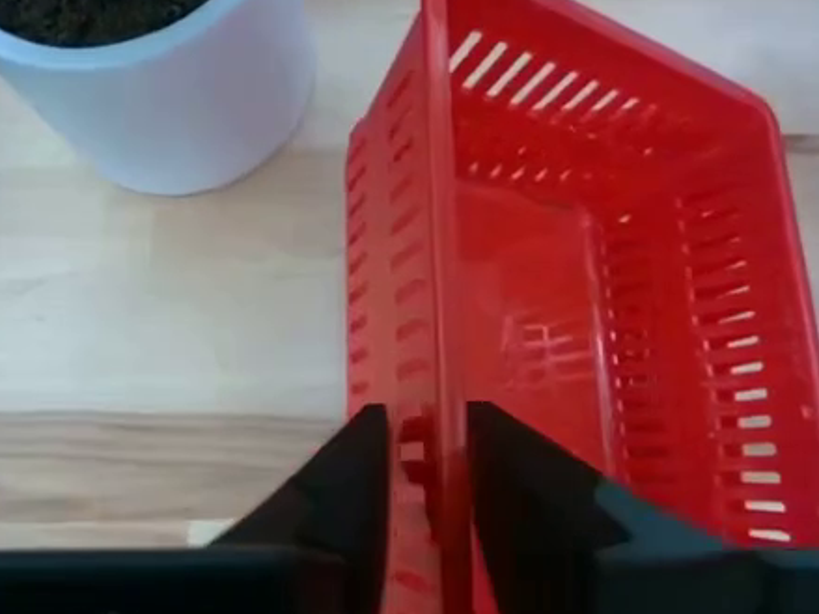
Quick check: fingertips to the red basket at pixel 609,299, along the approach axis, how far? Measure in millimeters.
97 millimeters
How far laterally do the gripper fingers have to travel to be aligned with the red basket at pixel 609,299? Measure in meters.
0.070 meters to the right
